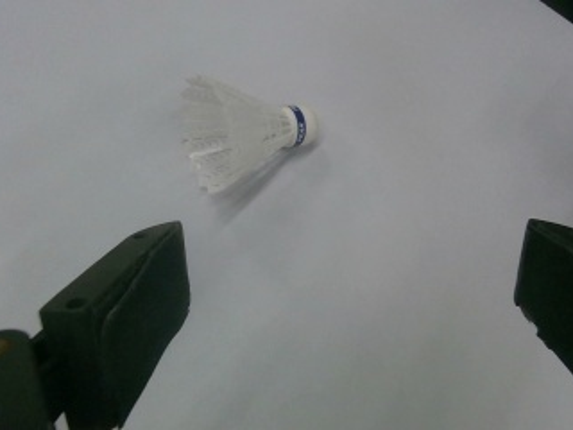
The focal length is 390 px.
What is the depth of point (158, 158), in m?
0.233
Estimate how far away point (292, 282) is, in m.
0.219
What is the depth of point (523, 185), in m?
0.289
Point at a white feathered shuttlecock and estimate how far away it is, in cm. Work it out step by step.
Pixel: (240, 129)
Edges: (220, 82), (264, 162)
Apparent span = sqrt((264 - 220)^2 + (162 - 82)^2) = 91 px
Real span ≈ 5.0 cm
Depth = focal length * real span / apparent span = 390 * 5.0 / 91 = 21.4 cm
